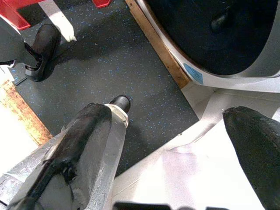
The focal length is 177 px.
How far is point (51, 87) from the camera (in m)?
0.622
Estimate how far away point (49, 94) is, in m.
0.625
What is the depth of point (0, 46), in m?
0.340
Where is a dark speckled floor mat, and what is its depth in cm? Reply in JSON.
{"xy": [105, 65], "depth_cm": 61.8}
